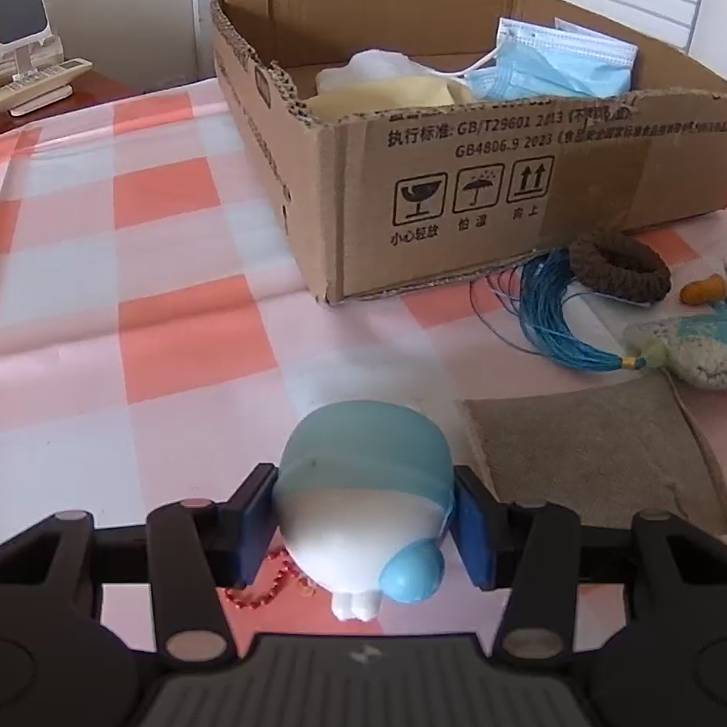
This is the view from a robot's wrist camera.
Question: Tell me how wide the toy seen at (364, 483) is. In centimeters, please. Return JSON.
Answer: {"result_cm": 3.9}

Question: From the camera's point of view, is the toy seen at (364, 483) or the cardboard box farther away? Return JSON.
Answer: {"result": "cardboard box"}

